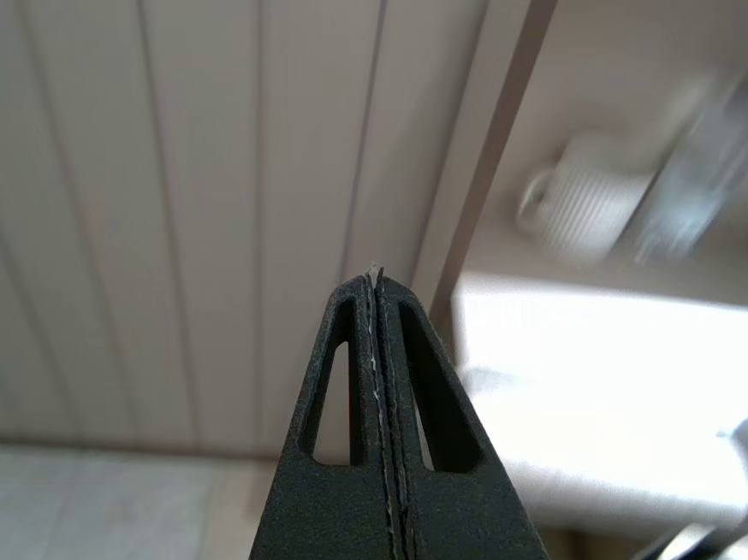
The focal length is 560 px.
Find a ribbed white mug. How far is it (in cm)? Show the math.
Location: (582, 193)
Endpoints: (546, 252), (618, 139)
Size in pixels = √((618 - 546)² + (252 - 139)²) = 134 px
Actual size ≈ 14.8 cm
Depth = focal length · actual size / size in pixels = 560 · 14.8 / 134 = 61.9 cm
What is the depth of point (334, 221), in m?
0.747
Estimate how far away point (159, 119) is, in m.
0.654
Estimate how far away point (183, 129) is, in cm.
66.1
